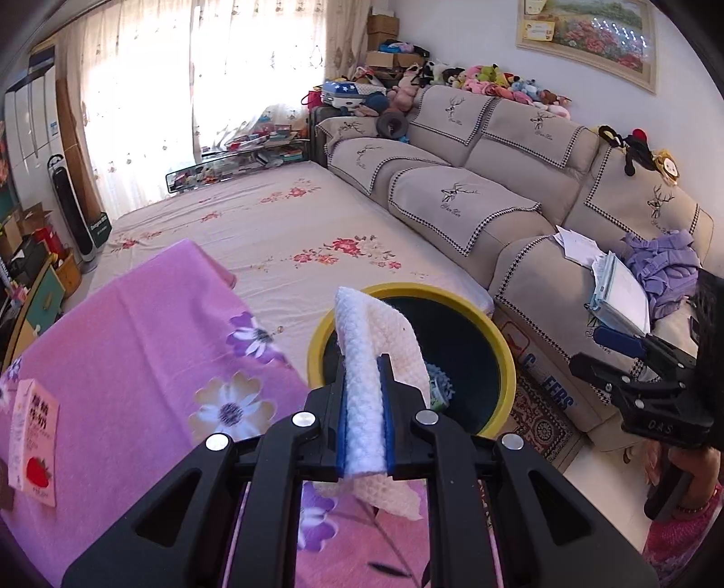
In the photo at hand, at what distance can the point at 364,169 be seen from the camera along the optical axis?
1544mm

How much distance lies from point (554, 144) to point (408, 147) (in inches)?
37.55

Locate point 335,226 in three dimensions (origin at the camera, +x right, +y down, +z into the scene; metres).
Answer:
(-0.121, -0.368, 1.401)

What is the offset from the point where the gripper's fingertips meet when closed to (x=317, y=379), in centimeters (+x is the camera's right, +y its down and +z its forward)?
(-4.1, 4.6, 13.6)

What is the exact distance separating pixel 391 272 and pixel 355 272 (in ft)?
0.483

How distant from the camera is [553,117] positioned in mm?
1006

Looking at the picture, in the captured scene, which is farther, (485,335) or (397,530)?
(485,335)

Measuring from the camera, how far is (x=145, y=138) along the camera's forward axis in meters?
1.584

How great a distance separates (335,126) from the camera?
177.8 cm

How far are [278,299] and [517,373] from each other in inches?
40.88

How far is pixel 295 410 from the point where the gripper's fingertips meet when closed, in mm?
94

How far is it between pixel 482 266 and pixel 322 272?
65.0 cm

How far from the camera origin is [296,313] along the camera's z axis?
37.61 inches

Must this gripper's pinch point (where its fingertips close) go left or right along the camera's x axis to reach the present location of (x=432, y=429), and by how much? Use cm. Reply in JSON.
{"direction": "right", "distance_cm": 2.0}

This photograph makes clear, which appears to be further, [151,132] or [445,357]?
[151,132]

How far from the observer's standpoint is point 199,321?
0.247m

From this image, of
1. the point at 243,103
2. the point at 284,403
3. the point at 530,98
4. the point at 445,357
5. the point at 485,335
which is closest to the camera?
the point at 284,403

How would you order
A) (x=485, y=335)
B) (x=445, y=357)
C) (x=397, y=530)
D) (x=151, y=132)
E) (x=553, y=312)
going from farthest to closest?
(x=151, y=132) > (x=553, y=312) > (x=445, y=357) > (x=485, y=335) > (x=397, y=530)

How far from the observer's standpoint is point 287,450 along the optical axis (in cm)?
6.1

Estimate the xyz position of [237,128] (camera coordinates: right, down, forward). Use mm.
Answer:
(-1131, -1586, 2067)

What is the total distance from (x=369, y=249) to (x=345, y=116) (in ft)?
4.400

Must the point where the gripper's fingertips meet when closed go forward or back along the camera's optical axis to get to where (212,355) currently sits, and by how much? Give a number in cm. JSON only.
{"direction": "forward", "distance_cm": 9.2}

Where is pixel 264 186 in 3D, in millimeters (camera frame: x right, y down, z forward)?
(-673, -798, 1800)

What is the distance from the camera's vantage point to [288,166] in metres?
2.115

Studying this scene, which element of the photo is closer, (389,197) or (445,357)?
(445,357)

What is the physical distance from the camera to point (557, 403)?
0.851m

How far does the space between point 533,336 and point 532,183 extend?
0.854 m
